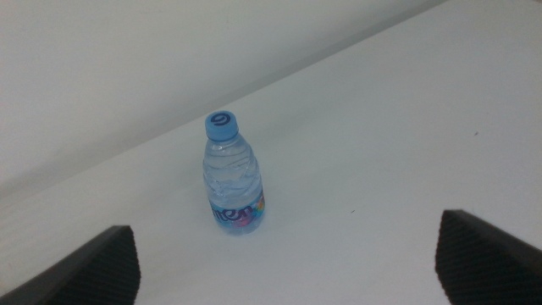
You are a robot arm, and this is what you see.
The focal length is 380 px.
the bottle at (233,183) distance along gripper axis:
10 inches.
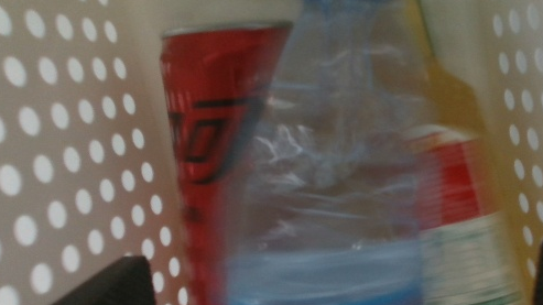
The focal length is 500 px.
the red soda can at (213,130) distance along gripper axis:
4 inches.
